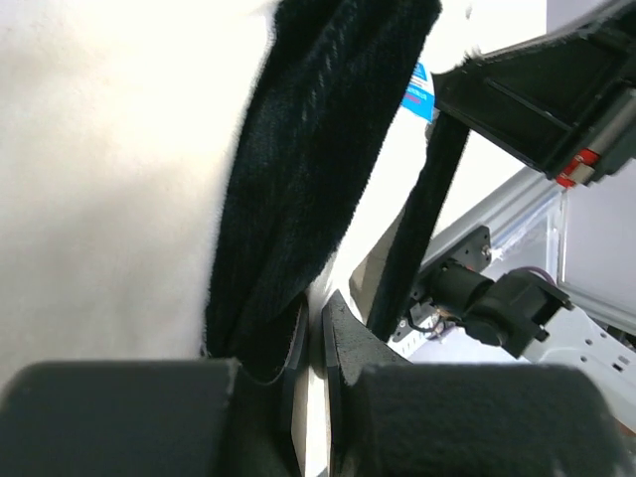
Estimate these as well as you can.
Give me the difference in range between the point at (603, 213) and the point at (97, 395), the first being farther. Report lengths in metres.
0.573 metres
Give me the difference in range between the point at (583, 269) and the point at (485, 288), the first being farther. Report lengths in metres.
0.228 metres
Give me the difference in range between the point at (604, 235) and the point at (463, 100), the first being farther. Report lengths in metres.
0.423 metres
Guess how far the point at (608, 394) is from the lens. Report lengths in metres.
0.349 metres
